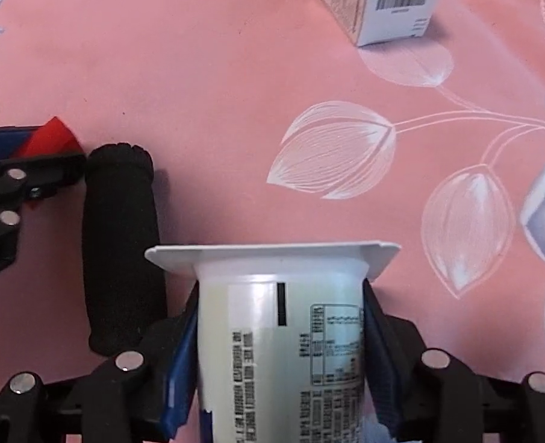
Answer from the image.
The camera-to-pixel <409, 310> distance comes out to 132 mm.
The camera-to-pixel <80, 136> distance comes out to 171 mm.
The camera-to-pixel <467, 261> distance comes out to 134 mm.
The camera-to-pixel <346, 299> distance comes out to 90 mm.
